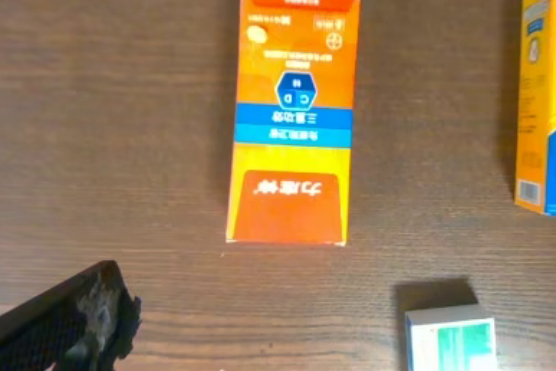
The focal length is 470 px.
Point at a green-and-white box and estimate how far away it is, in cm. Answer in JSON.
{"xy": [448, 332], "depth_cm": 28.7}
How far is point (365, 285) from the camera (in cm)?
30.8
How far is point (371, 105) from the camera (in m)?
0.310
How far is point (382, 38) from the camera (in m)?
0.313
